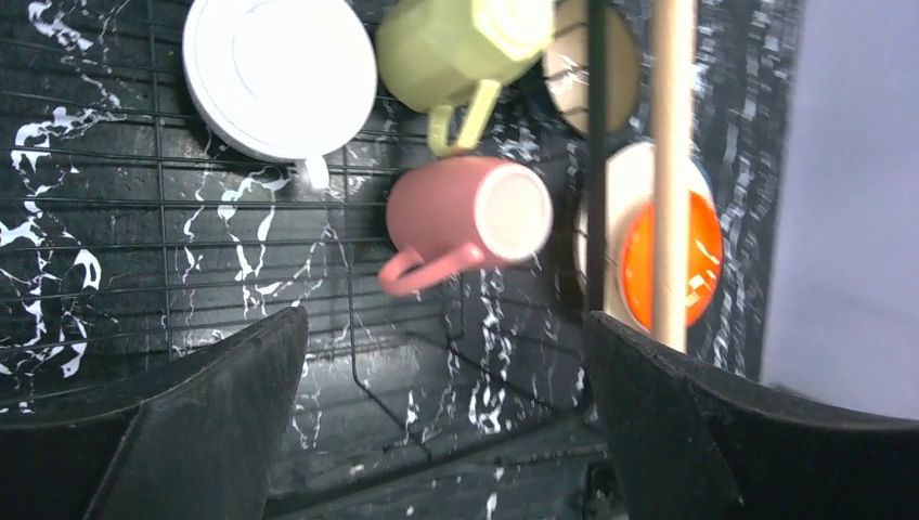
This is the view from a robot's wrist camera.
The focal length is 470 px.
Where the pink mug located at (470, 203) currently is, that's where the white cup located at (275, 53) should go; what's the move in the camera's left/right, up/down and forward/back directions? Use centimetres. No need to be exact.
11 centimetres to the right, then 8 centimetres down, then 2 centimetres forward
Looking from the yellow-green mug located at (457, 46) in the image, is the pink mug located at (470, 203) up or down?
down
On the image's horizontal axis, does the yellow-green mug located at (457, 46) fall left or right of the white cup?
right
